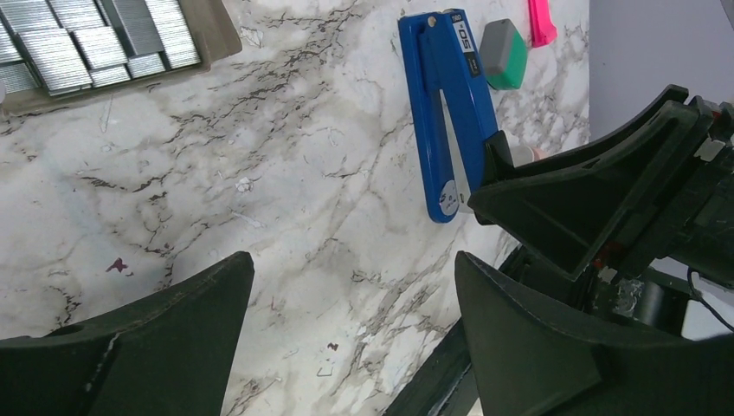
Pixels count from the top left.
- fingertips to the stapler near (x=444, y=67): 6 in
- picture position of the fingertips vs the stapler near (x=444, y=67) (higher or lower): lower
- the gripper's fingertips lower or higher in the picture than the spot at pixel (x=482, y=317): higher
